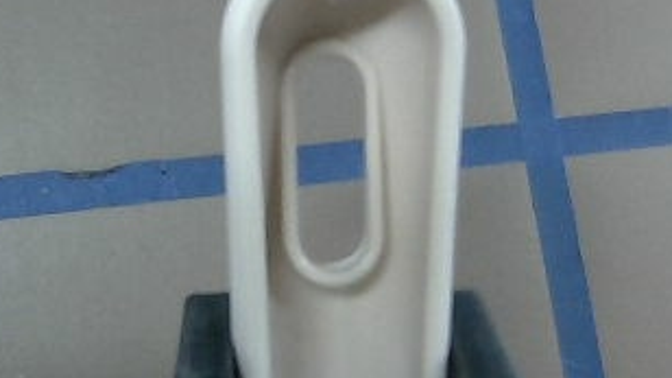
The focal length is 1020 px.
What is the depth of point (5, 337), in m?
0.233
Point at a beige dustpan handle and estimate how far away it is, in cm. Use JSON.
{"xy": [341, 344], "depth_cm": 15.5}
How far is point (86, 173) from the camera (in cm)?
24.3
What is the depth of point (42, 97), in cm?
24.6
